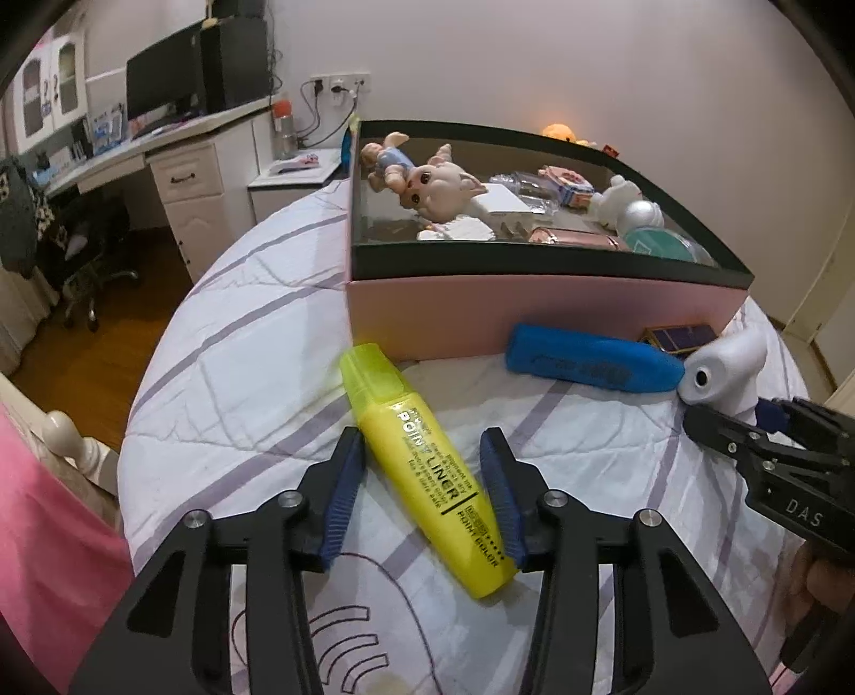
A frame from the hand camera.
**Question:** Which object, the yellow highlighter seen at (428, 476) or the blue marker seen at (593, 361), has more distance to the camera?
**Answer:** The blue marker lies farther out.

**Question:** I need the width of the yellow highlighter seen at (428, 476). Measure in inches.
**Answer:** My estimate is 0.9 in.

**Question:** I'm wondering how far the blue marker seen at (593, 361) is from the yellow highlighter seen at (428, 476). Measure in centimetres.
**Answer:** About 8.9 cm, straight-line.

